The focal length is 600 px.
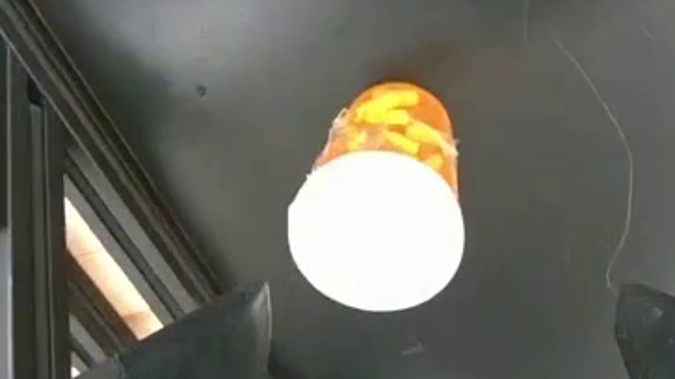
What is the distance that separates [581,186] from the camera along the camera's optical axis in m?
0.20

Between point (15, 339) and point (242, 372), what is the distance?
3.77 inches

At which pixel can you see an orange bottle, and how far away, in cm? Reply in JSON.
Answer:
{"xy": [385, 197], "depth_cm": 14.3}

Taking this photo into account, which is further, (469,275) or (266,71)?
(469,275)

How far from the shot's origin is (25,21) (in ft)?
0.65

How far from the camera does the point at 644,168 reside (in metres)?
0.20

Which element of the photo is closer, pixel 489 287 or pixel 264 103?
pixel 264 103

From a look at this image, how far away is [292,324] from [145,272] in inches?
2.53

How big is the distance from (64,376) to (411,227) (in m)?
0.10

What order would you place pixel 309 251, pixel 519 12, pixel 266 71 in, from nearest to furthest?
pixel 309 251
pixel 519 12
pixel 266 71

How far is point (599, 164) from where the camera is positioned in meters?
0.20

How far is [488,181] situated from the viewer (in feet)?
0.69

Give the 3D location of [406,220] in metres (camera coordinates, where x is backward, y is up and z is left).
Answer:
(-0.145, -0.007, -0.017)

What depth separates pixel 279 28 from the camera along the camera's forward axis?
196 millimetres

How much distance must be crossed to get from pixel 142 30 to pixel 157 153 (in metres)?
0.04

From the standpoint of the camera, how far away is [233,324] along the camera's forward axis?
0.09 meters

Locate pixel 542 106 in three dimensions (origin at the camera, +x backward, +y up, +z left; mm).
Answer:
(-193, 27, -67)

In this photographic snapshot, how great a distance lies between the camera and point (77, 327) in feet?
0.80
